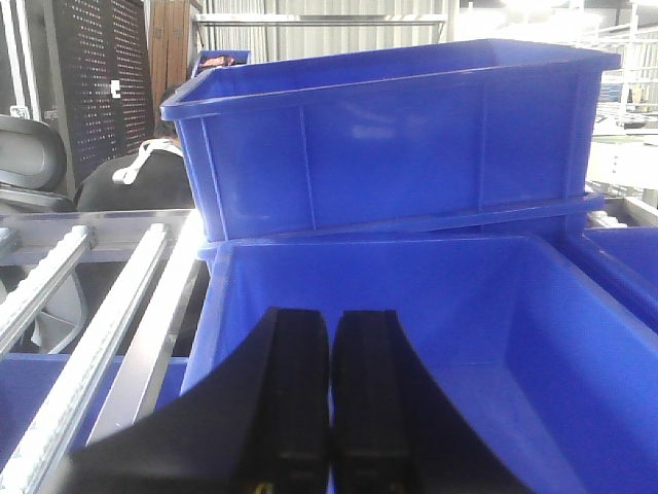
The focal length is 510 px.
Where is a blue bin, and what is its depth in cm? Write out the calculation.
Position in the image: (334, 141)
Opposite edges: (186, 158), (595, 113)
Apparent size = sqrt((595 - 186)**2 + (158 - 113)**2) = 411 px
Physical size ~ 43.1 cm
Distance = focal length * physical size / apparent size = 510 * 43.1 / 411 = 53.5 cm
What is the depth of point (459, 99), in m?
0.515
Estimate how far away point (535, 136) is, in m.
0.542
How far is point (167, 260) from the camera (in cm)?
93.5
